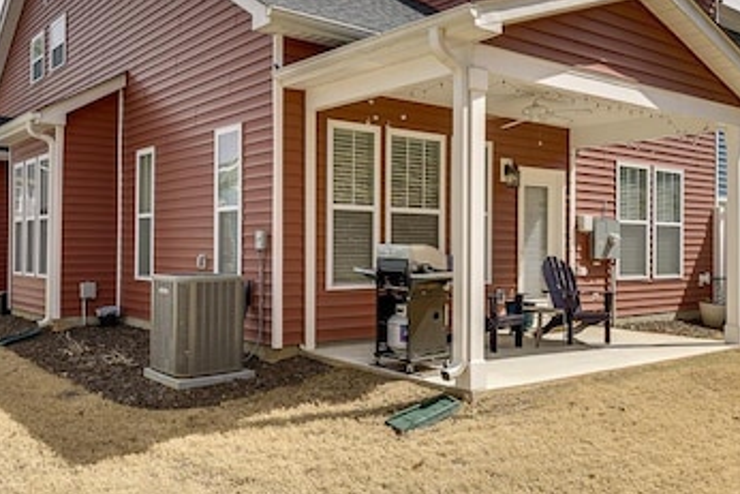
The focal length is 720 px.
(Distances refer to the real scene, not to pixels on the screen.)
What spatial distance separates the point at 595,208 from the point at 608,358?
3.71 meters

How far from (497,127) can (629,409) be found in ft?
14.9

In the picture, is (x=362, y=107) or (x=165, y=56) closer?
(x=362, y=107)

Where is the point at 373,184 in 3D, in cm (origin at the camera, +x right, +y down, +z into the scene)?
(3, -70, 793)

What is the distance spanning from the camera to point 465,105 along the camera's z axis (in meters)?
5.68

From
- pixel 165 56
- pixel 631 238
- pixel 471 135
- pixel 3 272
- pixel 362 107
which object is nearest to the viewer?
pixel 471 135

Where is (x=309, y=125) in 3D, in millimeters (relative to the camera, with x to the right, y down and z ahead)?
(-632, -1268, 7361)

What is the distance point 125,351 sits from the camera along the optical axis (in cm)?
835

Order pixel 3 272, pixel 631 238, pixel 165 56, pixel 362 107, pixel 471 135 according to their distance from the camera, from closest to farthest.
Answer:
pixel 471 135
pixel 362 107
pixel 165 56
pixel 631 238
pixel 3 272

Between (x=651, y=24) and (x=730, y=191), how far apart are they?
2237mm

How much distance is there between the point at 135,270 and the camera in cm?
997

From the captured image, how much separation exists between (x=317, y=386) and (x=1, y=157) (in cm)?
929

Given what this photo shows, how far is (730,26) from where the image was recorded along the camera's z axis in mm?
13027

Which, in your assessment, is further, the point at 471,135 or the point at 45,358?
the point at 45,358

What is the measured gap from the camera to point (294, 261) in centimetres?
736

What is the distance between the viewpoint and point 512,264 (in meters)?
9.74

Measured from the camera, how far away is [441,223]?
851cm

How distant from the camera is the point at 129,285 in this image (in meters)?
10.1

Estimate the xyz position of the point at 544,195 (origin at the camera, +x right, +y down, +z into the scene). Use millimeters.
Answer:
(2471, -742, 10243)

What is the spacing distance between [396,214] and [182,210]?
2780 mm

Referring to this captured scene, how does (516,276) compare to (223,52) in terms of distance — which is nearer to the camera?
(223,52)

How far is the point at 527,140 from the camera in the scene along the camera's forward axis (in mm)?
9770

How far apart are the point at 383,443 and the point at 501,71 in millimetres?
3152
